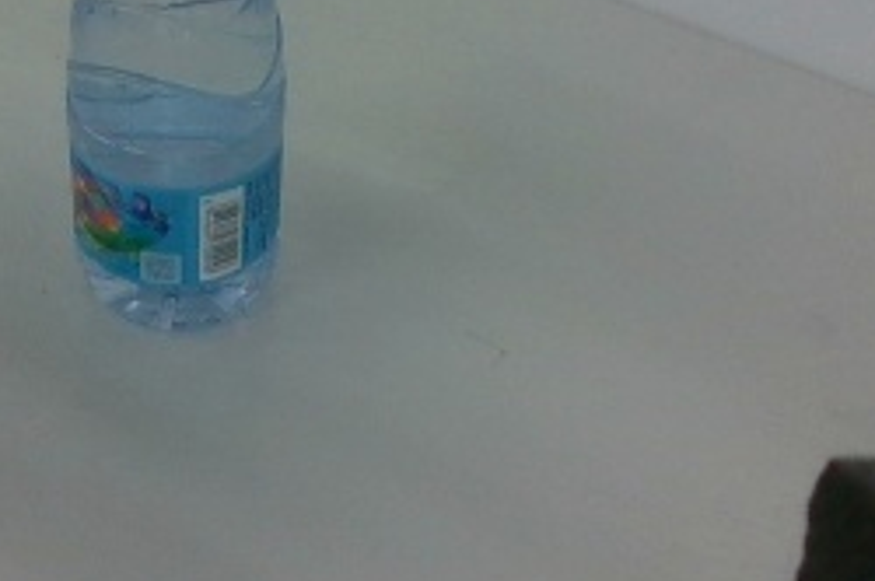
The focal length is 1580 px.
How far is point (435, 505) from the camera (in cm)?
44.7
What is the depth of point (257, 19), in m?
0.438
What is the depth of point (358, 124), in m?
0.588
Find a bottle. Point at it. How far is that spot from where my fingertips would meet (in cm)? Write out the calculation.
Where the fingertips would meet: pixel (339, 558), depth ≈ 11.9 cm
Bottle: pixel (176, 29), depth ≈ 42.7 cm
Ahead = object depth - fingertip depth = 42.7 - 11.9 = 30.8 cm
Right of the fingertips ≈ -2.7 cm
Down from the fingertips ≈ -6.1 cm
Distance = √(ahead² + right² + down²) = √(30.8² + (-2.7)² + (-6.1)²) = 31.5 cm
